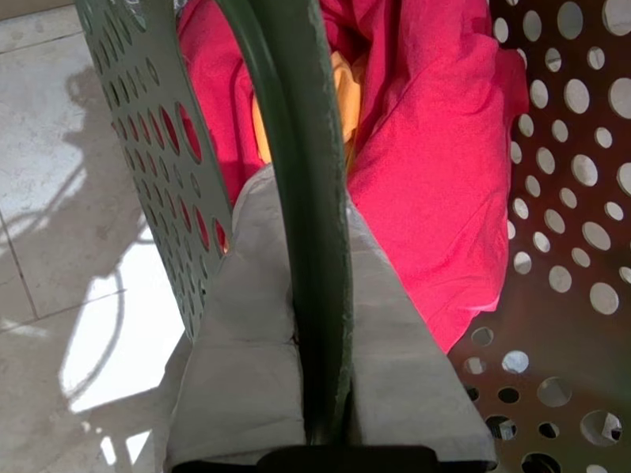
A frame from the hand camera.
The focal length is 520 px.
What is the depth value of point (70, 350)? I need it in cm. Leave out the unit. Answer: 68.9
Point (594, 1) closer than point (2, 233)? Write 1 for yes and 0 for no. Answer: 1
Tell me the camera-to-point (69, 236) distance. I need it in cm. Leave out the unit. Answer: 67.9
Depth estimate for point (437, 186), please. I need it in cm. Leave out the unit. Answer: 26.7
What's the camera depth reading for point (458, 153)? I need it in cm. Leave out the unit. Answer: 26.5
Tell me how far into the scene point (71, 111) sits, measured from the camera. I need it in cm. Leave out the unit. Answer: 66.9
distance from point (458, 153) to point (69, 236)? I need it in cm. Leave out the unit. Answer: 58.7
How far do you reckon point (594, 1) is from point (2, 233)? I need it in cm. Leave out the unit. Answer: 69.6
